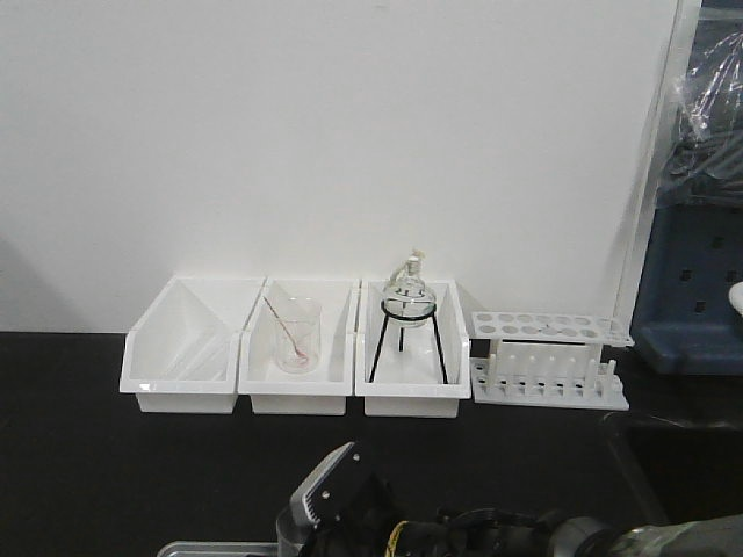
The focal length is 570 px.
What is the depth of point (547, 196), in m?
0.883
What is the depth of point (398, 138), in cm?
85.5
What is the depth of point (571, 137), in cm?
85.3
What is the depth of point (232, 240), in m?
0.927
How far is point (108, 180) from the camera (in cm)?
90.0
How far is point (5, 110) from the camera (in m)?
0.847
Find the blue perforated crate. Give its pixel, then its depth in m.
(686, 320), 0.930 m
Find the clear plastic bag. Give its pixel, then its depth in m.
(704, 166), 0.762 m
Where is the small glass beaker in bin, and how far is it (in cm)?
(300, 319), 96.3 cm
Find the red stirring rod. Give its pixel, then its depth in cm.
(302, 354), 92.1 cm
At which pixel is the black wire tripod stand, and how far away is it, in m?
(432, 316), 0.959 m
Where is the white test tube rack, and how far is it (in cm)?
(541, 359), 86.4 cm
